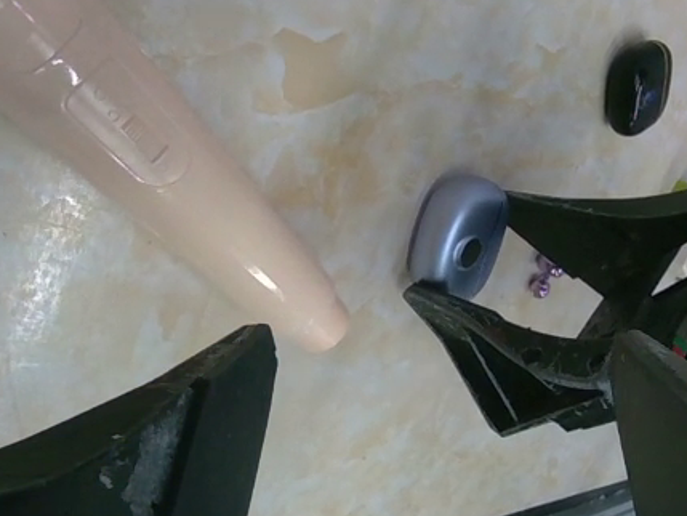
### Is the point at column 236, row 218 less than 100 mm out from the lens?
no

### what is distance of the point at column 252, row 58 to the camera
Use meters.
0.235 m or so.

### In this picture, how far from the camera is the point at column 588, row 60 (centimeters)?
The depth is 36.3 cm.

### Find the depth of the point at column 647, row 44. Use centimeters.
37.5 cm or so.

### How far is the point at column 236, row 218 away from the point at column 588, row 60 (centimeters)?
Straight line: 23.9 cm.

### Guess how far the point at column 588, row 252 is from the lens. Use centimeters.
I'd estimate 32.0 cm.

